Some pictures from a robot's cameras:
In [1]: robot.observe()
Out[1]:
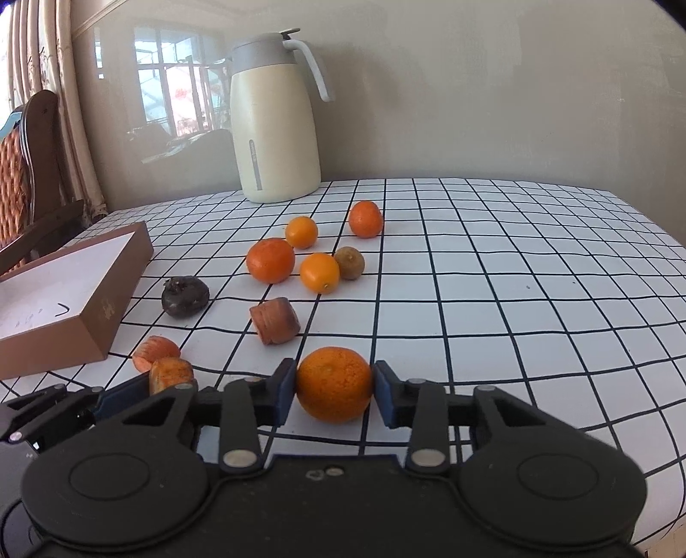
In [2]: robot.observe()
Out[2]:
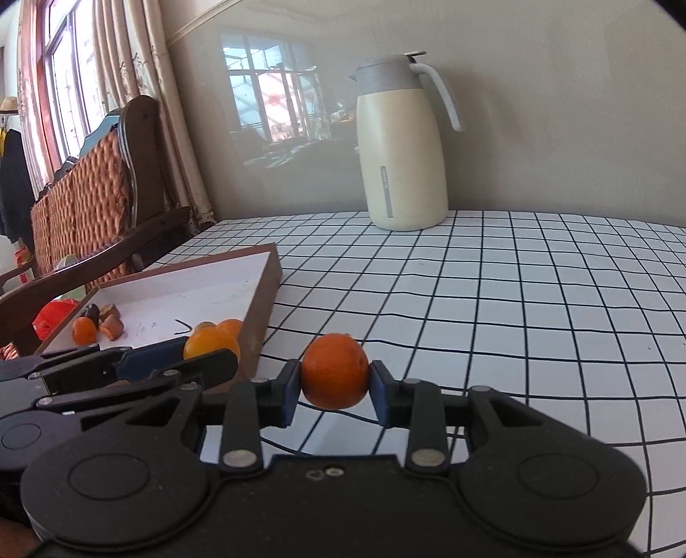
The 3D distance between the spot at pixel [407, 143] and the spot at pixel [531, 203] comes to twenty-six centimetres.
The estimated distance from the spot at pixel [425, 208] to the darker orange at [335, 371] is thirty-eight centimetres.
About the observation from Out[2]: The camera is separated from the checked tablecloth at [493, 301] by twenty-eight centimetres.
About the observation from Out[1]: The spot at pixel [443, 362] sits eighteen centimetres from the camera.
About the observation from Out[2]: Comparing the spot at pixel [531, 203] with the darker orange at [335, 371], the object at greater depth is the spot at pixel [531, 203].
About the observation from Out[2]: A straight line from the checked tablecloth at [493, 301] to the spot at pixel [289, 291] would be twenty-three centimetres long.
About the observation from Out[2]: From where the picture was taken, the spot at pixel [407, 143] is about forty centimetres away.
